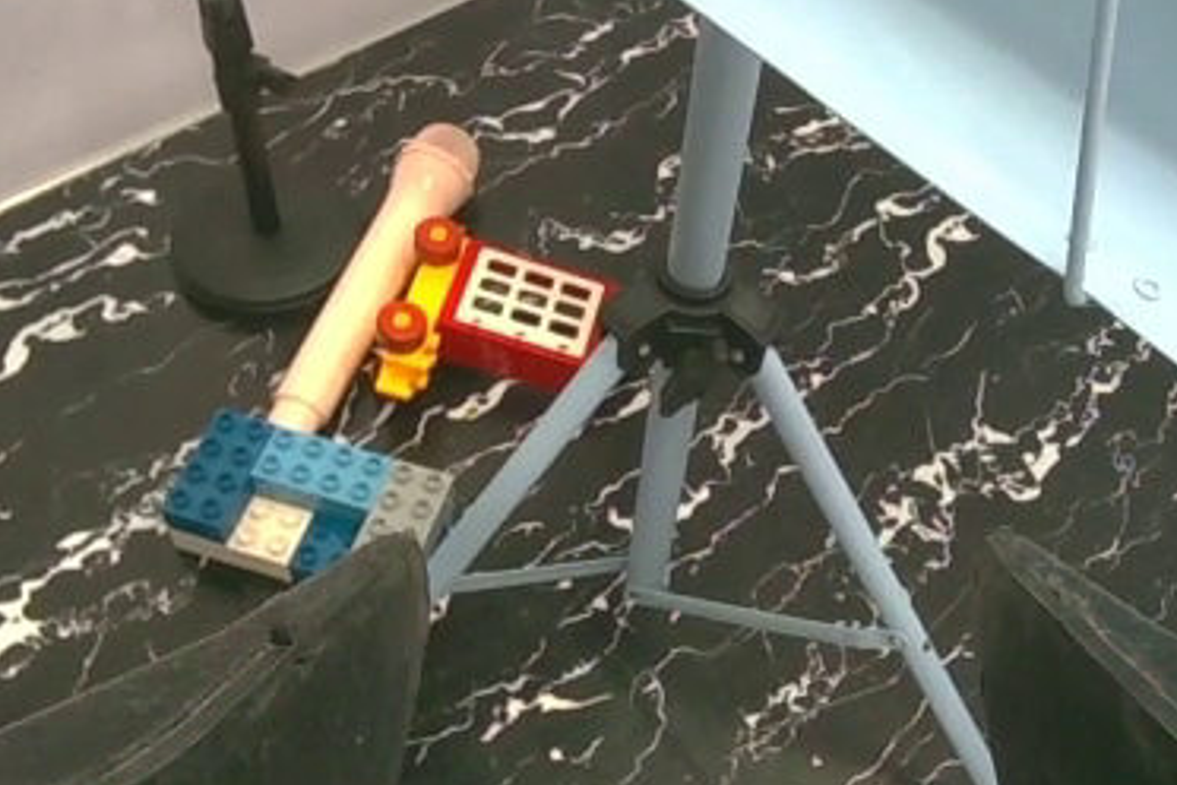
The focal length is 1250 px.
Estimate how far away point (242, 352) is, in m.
0.706
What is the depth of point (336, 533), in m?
0.621
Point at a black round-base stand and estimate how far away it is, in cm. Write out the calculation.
Location: (238, 273)
Edges: (172, 231), (342, 270)
Size in the image = sqrt((342 - 172)**2 + (270 - 231)**2) = 174 px
Actual size ~ 10.5 cm
Distance from the camera = focal length * actual size / size in the image = 1250 * 10.5 / 174 = 75.4 cm
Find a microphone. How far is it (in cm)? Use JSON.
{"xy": [435, 172], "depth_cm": 74.7}
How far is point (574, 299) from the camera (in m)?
0.707
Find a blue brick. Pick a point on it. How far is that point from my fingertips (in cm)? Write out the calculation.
Where the fingertips would meet: pixel (694, 570), depth ~ 14.9 cm
Blue brick: pixel (321, 473), depth ~ 62.2 cm
Forward = object depth - fingertip depth = 62.2 - 14.9 = 47.3 cm
Right of the fingertips ~ -19.2 cm
Down from the fingertips ~ 1.4 cm
Straight-line distance = sqrt(forward**2 + right**2 + down**2) = sqrt(47.3**2 + (-19.2)**2 + 1.4**2) = 51.1 cm
